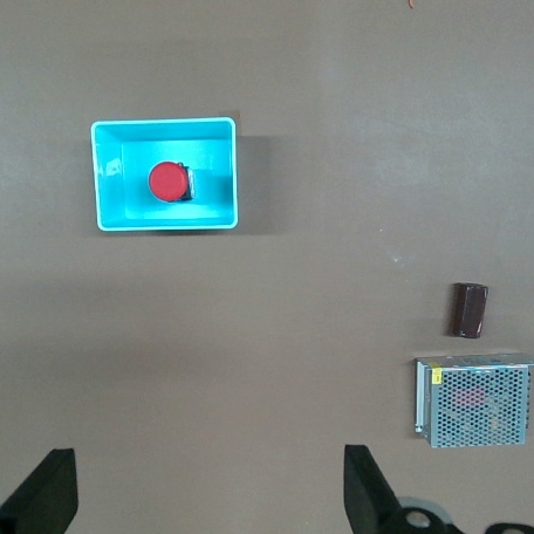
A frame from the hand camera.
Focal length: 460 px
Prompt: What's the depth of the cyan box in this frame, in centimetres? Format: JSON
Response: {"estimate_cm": 51.6}

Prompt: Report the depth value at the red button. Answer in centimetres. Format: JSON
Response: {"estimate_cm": 44.6}

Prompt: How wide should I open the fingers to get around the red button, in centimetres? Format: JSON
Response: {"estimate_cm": 3.8}

